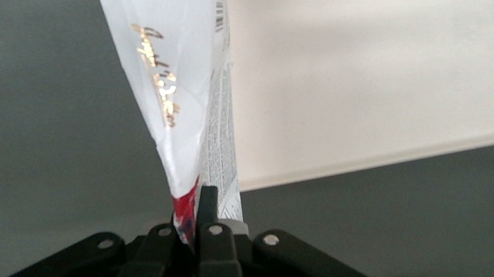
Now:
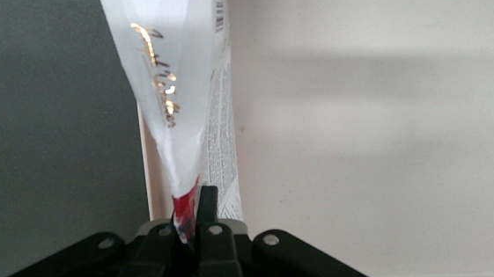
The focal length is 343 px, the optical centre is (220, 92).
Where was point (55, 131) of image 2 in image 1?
[96, 83]
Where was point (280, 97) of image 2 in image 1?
[255, 37]
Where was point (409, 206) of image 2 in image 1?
[354, 104]
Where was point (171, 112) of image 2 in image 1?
moved
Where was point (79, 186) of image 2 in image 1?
[119, 122]
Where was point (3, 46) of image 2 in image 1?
[51, 25]
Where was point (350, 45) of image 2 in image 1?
out of view
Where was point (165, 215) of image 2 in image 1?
hidden
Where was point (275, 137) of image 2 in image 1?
[255, 67]
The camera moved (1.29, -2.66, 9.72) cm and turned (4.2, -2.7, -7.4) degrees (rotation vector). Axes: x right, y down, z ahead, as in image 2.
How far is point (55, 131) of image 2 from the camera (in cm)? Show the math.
In image 1: (96, 83)
Lens distortion: small
Without the rotation = (96, 83) rotated by (-4.2, 2.7, 7.4) degrees = (115, 93)
Disparity in x = 115 − 55 = 60 px
Pixels from centre = 115 − 220 = -105 px
Depth = (focal length × move right − pixels from centre × move ahead) / disparity = (343 × 1.29 − (-105) × 9.72) / 60 = (442.47 − (-1020.6)) / 60 = 1463.07 / 60 = 24.4 cm
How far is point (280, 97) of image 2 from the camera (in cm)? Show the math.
In image 1: (255, 37)
Lens distortion: small
Without the rotation = (255, 37) rotated by (-4.2, 2.7, 7.4) degrees = (276, 68)
Disparity in y = 68 − 97 = -29 px
Pixels from centre = 68 − 92 = -24 px
Depth = (focal length × move down − pixels from centre × move ahead) / disparity = (343 × (-2.66) − (-24) × 9.72) / (-29) = (-912.38 − (-233.28)) / (-29) = -679.1 / (-29) = 23.4 cm
